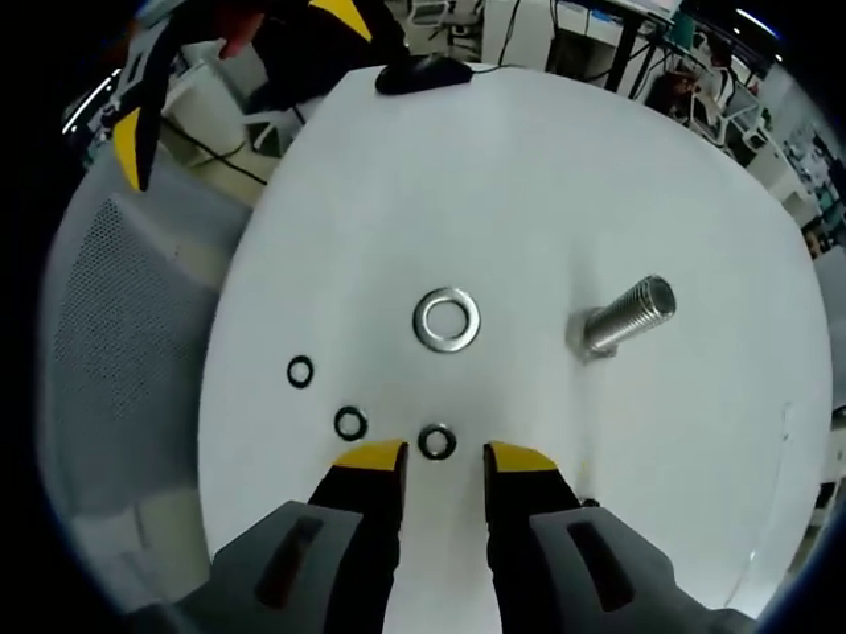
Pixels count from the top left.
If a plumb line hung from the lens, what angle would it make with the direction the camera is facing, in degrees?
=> 19
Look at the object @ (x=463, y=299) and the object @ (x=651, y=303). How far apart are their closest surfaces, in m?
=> 0.052
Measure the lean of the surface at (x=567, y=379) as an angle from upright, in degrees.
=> 90
